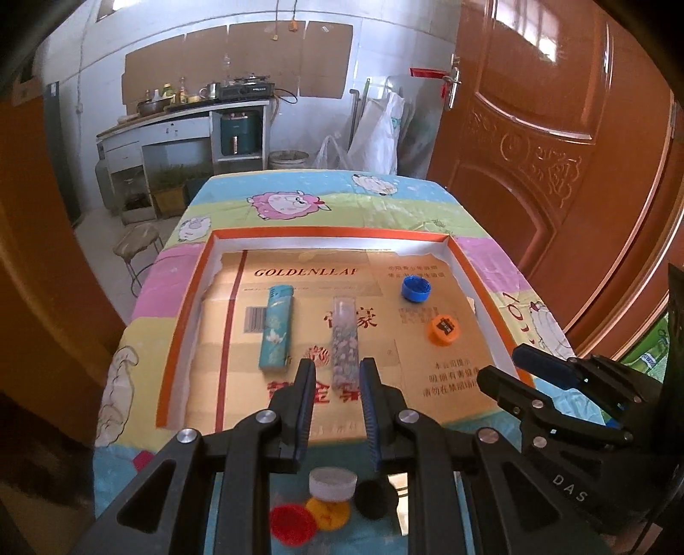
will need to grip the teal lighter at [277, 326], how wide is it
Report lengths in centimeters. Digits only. 2.3
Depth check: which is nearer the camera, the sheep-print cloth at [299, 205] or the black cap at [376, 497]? black cap
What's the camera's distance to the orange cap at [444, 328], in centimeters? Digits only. 23.2
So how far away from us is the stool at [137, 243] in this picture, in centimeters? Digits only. 88.5
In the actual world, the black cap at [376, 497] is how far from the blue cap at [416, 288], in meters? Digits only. 0.201
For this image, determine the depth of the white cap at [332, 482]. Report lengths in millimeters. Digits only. 131
